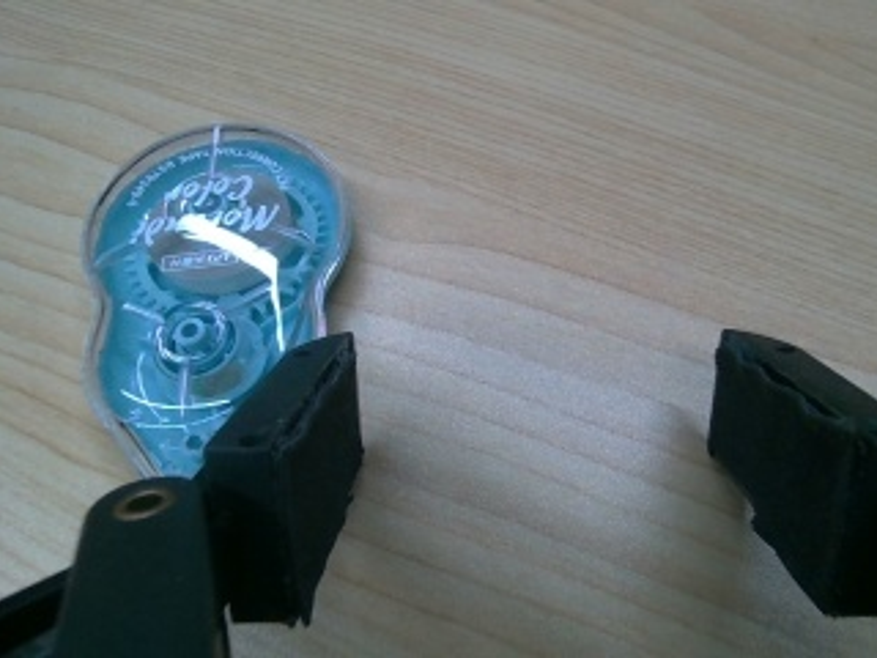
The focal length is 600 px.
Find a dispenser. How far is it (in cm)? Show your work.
Position in the image: (212, 294)
Edge pixels: (89, 391), (317, 154)
Apparent size = √((317 − 89)² + (391 − 154)²) = 329 px
True size ≈ 6.3 cm
Depth = focal length × true size / apparent size = 600 × 6.3 / 329 = 11.5 cm
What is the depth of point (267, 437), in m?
0.064
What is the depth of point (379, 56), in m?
0.165
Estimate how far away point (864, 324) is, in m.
0.124
